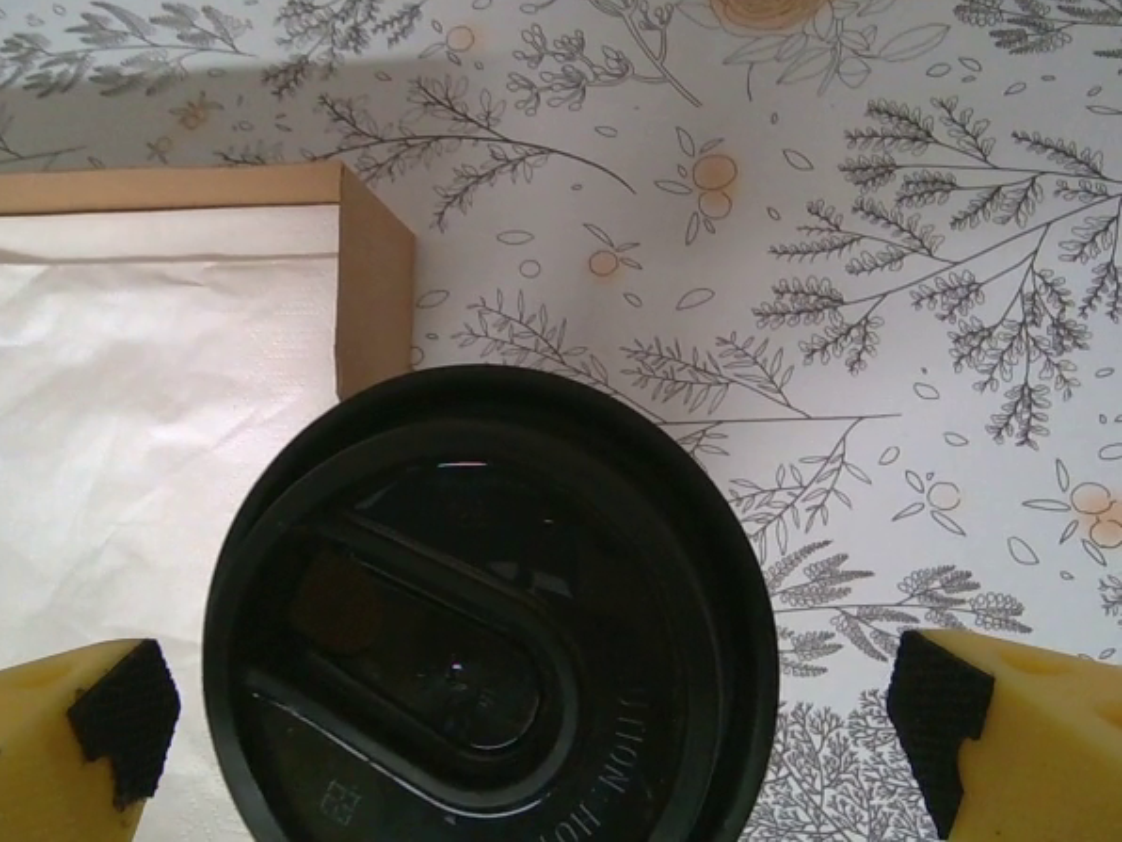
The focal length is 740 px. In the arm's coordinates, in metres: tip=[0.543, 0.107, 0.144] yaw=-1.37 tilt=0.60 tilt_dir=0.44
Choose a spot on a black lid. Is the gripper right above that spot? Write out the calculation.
Black lid: pixel (492, 626)
Spot straight below the gripper: (538, 664)
Gap right in the image ≈ -0.006 m
Gap up in the image ≈ 0.004 m
Image right, in the arm's axes = (cos(yaw), sin(yaw)) = (cos(-1.37), sin(-1.37)) = (0.199, -0.980)
Image up, in the arm's axes = (-sin(yaw), cos(yaw)) = (0.980, 0.199)
Move = gap right × image right + gap up × image up = -0.006 × (0.199, -0.980) + 0.004 × (0.980, 0.199) = (0.003, 0.007) m
New position = tip + move = (0.543, 0.107) + (0.003, 0.007) = (0.546, 0.114) m
Length of the move = √(0.003² + 0.007²) = 0.008 m
Lined up (within 0.02 m)? 0.008 < 0.02, so yes
